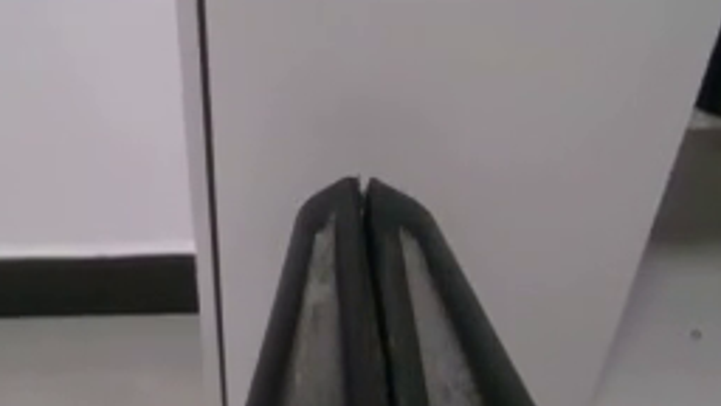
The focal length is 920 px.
Operator: please estimate depth for pixel <94, 303>
Robot: About 68.2 cm from the camera.
Operator: What is the range offset of pixel <651, 398> behind pixel <609, 226>?
Robot: Pixel <651, 398> is 12.6 cm farther back.
Operator: Depth comparison between pixel <77, 159> and pixel <454, 38>: which is farther?
Robot: It would be pixel <77, 159>.
Operator: what is distance of pixel <187, 376> to the camera
Robot: Pixel <187, 376> sits about 67.1 cm away.
Operator: Range to pixel <12, 66>?
Robot: It's roughly 57.6 cm from the lens.
